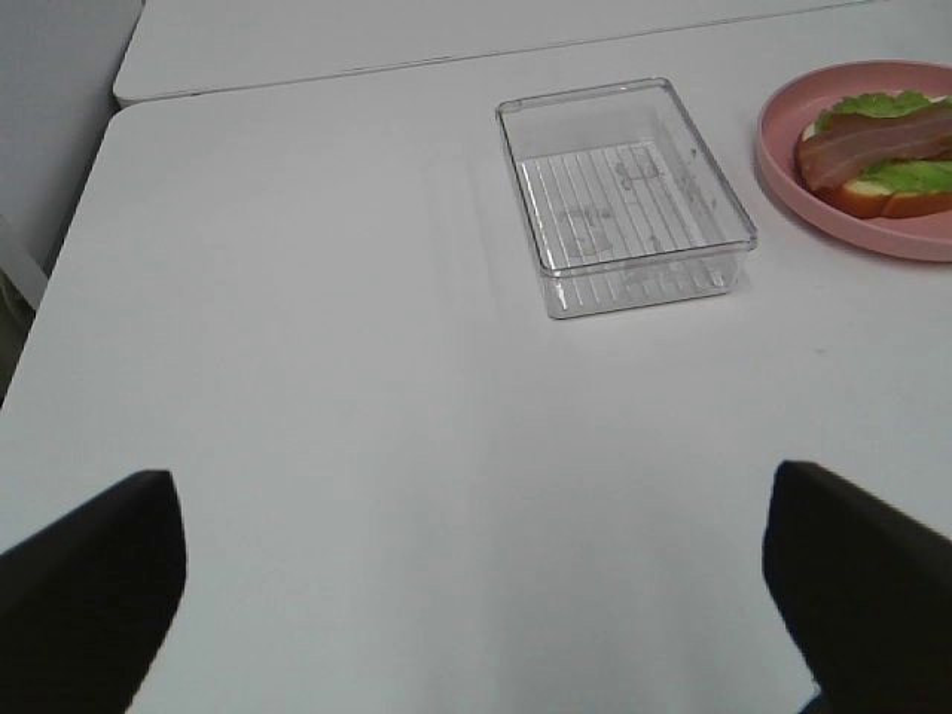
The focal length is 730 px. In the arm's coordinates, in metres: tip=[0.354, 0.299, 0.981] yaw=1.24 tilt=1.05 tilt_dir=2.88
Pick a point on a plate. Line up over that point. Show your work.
Plate: at (920, 238)
Spot straight below the gripper: below the image
Offset right in the image ≈ 0.261 m
Offset up in the image ≈ 0.282 m
Image right, in the arm's axes = (cos(yaw), sin(yaw)) = (cos(1.24), sin(1.24)) = (0.325, 0.946)
Image up, in the arm's axes = (-sin(yaw), cos(yaw)) = (-0.946, 0.325)
Move = offset right × image right + offset up × image up = 0.261 × (0.325, 0.946) + 0.282 × (-0.946, 0.325) = (-0.182, 0.339) m
New position = tip + move = (0.354, 0.299) + (-0.182, 0.339) = (0.172, 0.638) m
Distance to move = √((-0.182)² + 0.339²) = 0.385 m
Already lined up (within 0.02 m)? 0.385 ≥ 0.02, so no
